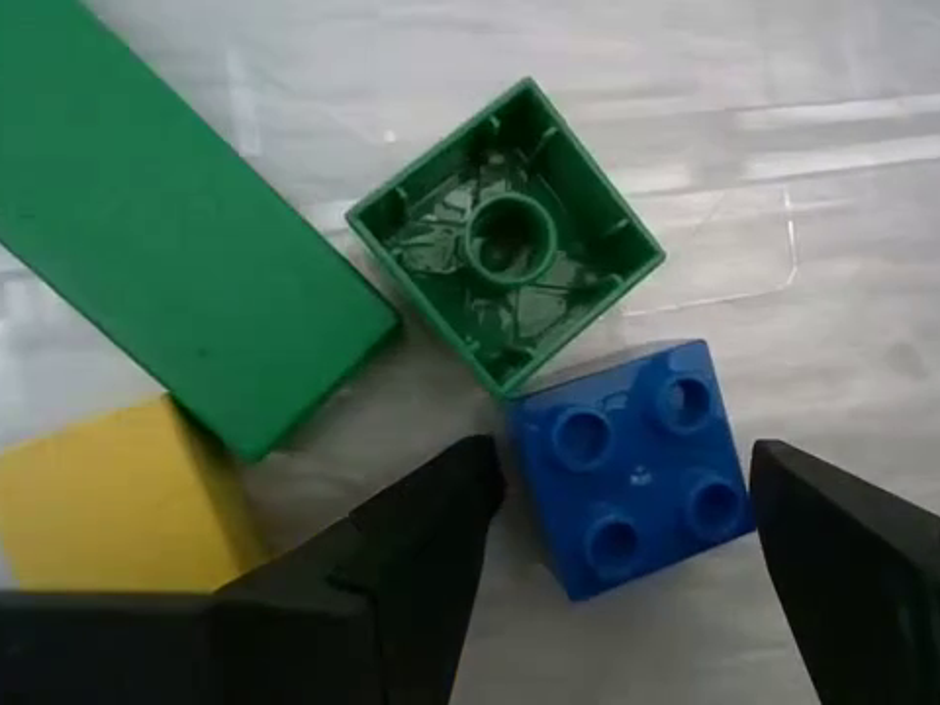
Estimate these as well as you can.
Judging from the image, how far is the small green cube located at x=506, y=232 from the long green brick located at x=126, y=216?
Approximately 2.0 in.
I'm curious how wide the small blue cube located at x=633, y=467 is.
Approximately 1.2 in.
At what distance from the camera does the yellow block located at x=102, y=514 appear?
Approximately 3.3 in.
